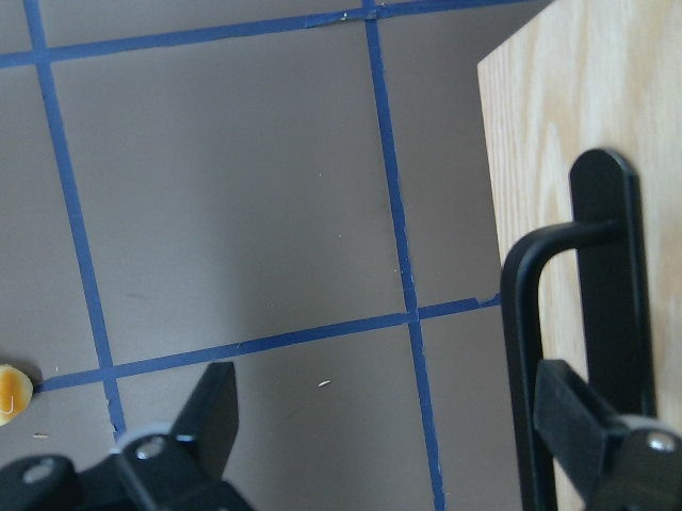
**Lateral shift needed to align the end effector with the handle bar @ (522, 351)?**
0.043 m right.

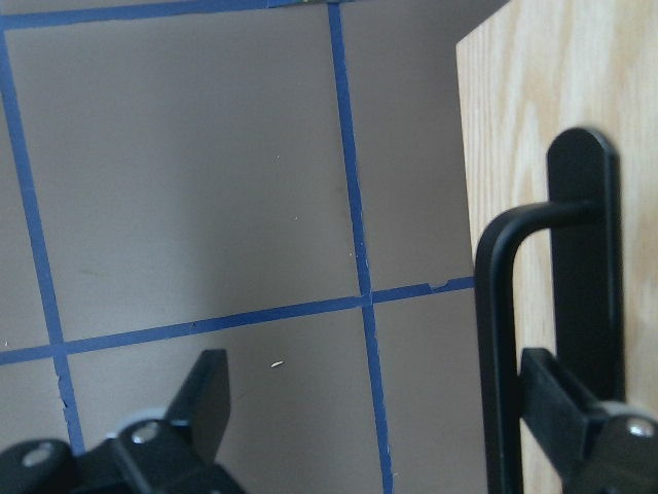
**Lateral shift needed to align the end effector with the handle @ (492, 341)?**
0.032 m right.

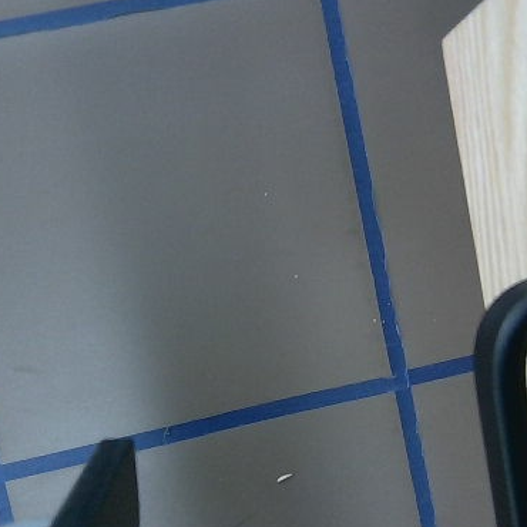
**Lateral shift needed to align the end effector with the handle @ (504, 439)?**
0.035 m right.

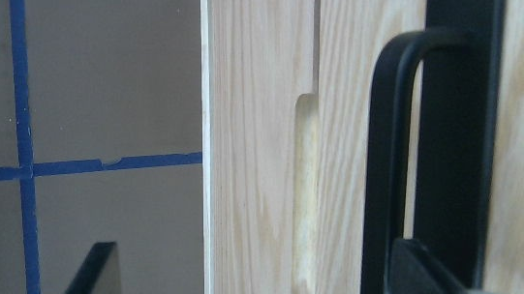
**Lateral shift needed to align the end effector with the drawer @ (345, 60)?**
0.043 m right.

